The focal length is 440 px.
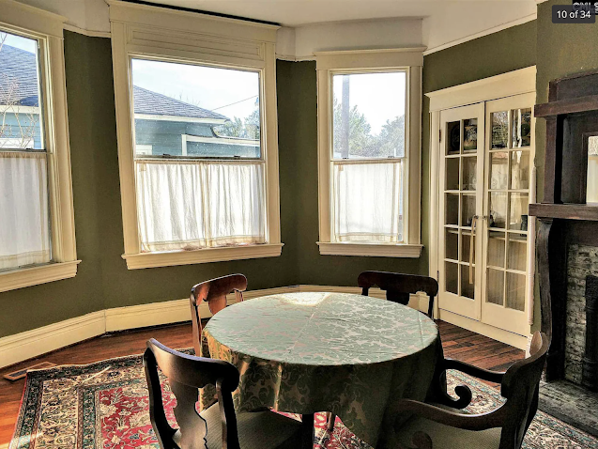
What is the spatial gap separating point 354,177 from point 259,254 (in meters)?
1.28

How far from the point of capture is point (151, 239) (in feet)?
13.6

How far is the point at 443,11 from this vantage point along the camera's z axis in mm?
4119

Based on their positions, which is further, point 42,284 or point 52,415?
point 42,284

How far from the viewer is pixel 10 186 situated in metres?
3.38

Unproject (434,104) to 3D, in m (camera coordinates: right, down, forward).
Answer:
(1.32, -1.17, 4.29)

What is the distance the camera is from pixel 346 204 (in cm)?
470

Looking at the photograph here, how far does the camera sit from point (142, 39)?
3.96 m

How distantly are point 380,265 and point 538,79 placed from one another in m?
2.29

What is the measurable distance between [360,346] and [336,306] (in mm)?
561

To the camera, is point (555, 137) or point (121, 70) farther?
point (121, 70)

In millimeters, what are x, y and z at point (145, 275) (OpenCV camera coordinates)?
(-1459, 485, 4174)

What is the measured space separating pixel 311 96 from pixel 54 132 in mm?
2450

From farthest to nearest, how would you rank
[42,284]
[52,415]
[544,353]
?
[42,284] → [52,415] → [544,353]

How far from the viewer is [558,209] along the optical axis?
2.78 m

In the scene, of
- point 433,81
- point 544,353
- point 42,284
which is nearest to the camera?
point 544,353

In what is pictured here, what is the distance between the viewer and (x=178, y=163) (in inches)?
165

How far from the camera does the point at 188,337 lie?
156 inches

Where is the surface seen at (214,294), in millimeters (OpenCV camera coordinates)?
(-484, 401, 2527)

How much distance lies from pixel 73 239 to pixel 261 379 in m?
2.80

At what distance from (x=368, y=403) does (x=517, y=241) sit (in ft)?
8.74

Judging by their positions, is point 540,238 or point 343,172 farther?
point 343,172

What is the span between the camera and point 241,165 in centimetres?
449
